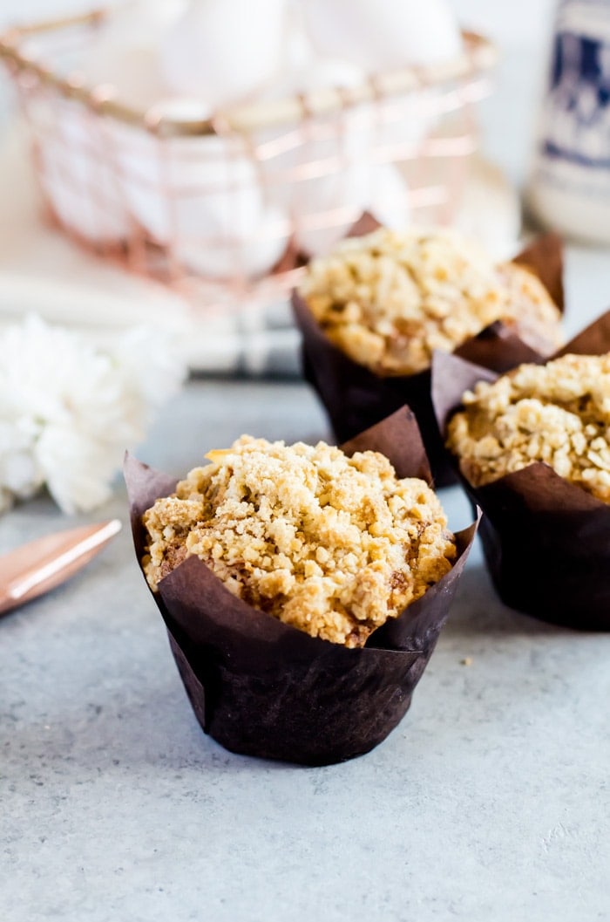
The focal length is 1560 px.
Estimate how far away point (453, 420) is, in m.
0.389
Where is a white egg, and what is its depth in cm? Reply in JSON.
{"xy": [202, 201], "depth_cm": 47.6}
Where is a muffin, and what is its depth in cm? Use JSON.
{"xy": [300, 588], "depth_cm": 32.1}
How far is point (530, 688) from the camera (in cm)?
37.0
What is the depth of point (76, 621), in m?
0.389
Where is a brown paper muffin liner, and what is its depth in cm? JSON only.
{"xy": [288, 662], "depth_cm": 32.0}
